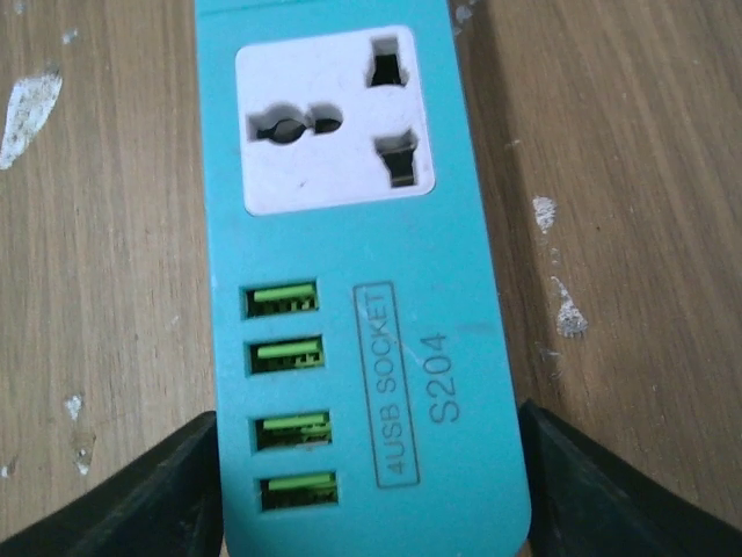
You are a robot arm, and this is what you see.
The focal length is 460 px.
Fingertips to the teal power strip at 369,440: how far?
0.025 m

